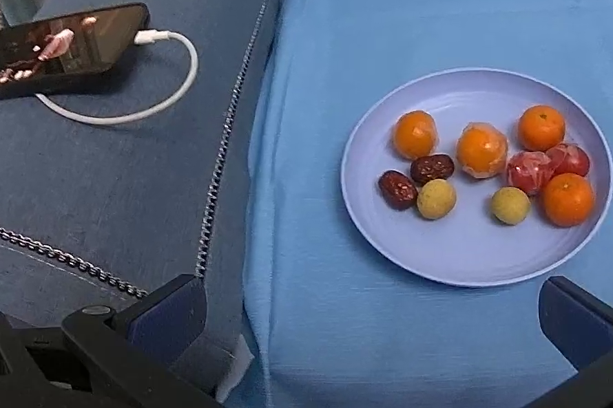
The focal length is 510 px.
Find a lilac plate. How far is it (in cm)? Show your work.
Position in the image: (465, 248)
Opposite edges: (341, 177), (612, 177)
Apparent span = 612 - 341 = 271 px
Actual span ≈ 20.0 cm
Depth = focal length * actual span / apparent span = 510 * 20.0 / 271 = 37.6 cm
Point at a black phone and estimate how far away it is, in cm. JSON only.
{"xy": [60, 51], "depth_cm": 29.2}
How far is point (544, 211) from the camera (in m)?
0.353
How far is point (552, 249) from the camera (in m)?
0.334
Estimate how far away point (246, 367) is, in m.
0.297
